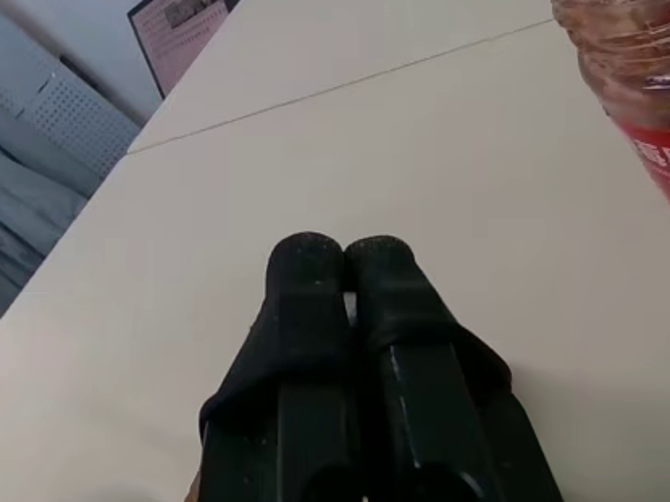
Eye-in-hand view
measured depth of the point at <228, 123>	510 mm
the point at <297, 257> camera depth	93 mm
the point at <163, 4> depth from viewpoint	1099 mm
